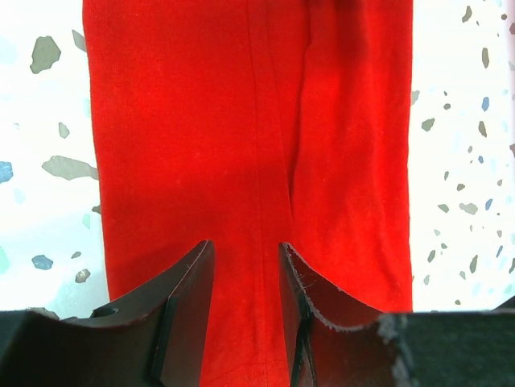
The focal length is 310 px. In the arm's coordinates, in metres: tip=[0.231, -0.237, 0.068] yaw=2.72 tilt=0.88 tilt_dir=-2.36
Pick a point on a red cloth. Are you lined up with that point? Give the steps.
Red cloth: at (251, 117)
Going straight down, the gripper lands at: (212, 231)
Gap right in the image ≈ 0.026 m
Gap up in the image ≈ 0.074 m
Image right, in the arm's axes = (cos(yaw), sin(yaw)) = (cos(2.72), sin(2.72)) = (-0.912, 0.409)
Image up, in the arm's axes = (-sin(yaw), cos(yaw)) = (-0.409, -0.912)
Move = gap right × image right + gap up × image up = 0.026 × (-0.912, 0.409) + 0.074 × (-0.409, -0.912) = (-0.054, -0.057) m
Goal = tip + move = (0.231, -0.237) + (-0.054, -0.057) = (0.177, -0.294) m
Distance to move = √((-0.054)² + (-0.057)²) = 0.079 m
Lined up (within 0.02 m)? 0.079 ≥ 0.02, so no
